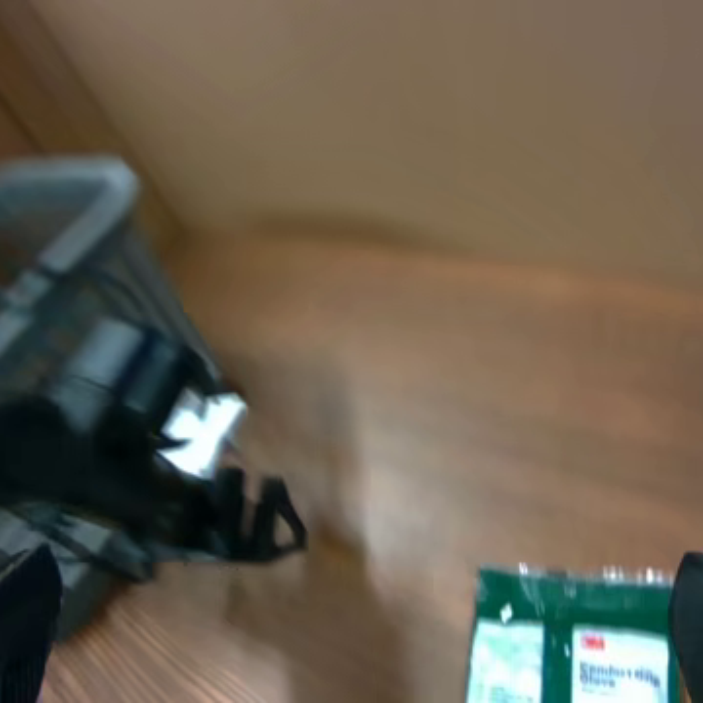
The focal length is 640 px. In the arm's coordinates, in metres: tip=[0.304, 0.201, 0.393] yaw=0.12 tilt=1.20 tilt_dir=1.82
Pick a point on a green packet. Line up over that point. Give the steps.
Green packet: at (573, 631)
Going straight down, the gripper lands: below the picture
Gap right in the picture ~ 0.022 m
Gap up in the picture ~ 0.121 m
Picture right, in the arm's axes = (cos(yaw), sin(yaw)) = (cos(0.12), sin(0.12)) = (0.993, 0.120)
Picture up, in the arm's axes = (-sin(yaw), cos(yaw)) = (-0.120, 0.993)
Move = gap right * picture right + gap up * picture up = 0.022 * (0.993, 0.120) + 0.121 * (-0.120, 0.993) = (0.007, 0.123) m
Goal = tip + move = (0.304, 0.201) + (0.007, 0.123) = (0.311, 0.324) m
Length of the move = sqrt(0.007**2 + 0.123**2) = 0.123 m
Already lined up (within 0.02 m)? 0.123 >= 0.02, so no
